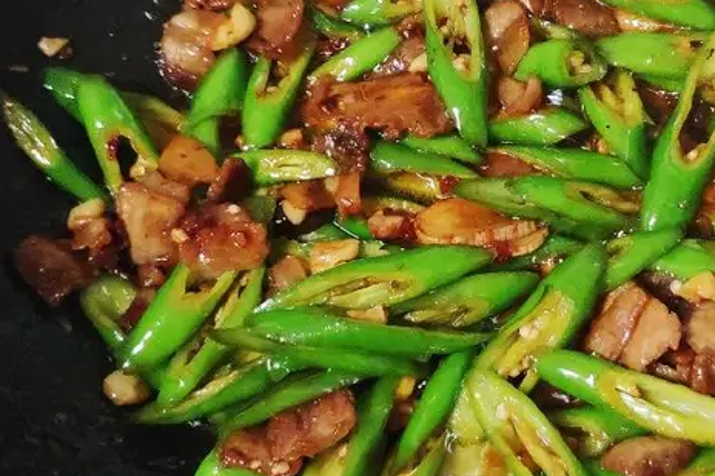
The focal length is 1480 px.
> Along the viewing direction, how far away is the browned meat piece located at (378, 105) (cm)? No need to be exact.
Estimated at 35 cm.
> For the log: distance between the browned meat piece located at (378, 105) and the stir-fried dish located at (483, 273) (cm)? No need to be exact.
Best guess: 5 cm.
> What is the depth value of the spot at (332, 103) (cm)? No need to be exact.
Close to 35 cm.
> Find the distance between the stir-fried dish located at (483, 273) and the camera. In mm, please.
Roughly 331 mm.
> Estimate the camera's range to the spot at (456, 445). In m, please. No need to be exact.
0.32 m from the camera.
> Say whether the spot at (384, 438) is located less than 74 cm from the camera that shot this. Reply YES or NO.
YES
